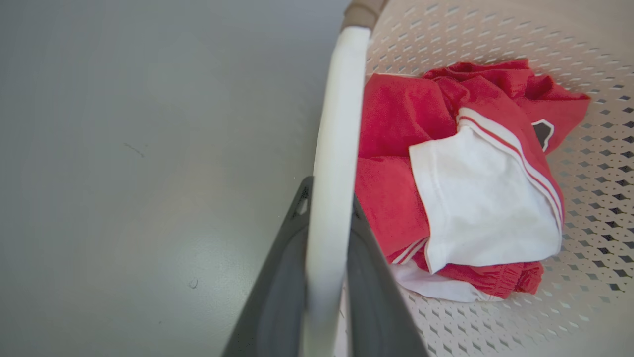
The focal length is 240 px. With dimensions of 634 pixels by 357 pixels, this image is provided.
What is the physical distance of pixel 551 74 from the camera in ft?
0.59

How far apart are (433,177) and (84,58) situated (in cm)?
26.5

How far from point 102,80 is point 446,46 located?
0.26 metres

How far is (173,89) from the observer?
18.9 cm

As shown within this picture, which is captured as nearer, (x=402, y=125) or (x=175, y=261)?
(x=402, y=125)

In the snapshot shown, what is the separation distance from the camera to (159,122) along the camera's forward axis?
0.625ft

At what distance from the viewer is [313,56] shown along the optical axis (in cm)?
20.6

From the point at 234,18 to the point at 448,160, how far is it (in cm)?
19.2

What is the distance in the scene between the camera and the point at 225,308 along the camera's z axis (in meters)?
0.22

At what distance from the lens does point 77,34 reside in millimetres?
169

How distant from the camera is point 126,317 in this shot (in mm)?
204

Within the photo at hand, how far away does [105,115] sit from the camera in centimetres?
18.2

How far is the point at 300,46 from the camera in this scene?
0.20 metres

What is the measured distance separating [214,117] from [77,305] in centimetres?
20.0

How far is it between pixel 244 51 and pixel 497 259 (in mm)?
258

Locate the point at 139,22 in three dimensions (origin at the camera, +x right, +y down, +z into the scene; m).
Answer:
(-0.134, -0.113, 0.177)

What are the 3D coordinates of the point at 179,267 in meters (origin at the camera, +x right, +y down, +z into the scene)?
(-0.119, 0.085, 0.208)

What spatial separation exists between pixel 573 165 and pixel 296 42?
27.3 centimetres

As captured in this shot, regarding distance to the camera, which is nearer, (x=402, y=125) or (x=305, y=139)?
(x=402, y=125)

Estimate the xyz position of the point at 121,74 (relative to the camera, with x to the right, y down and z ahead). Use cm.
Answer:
(-14.9, -7.4, 18.0)
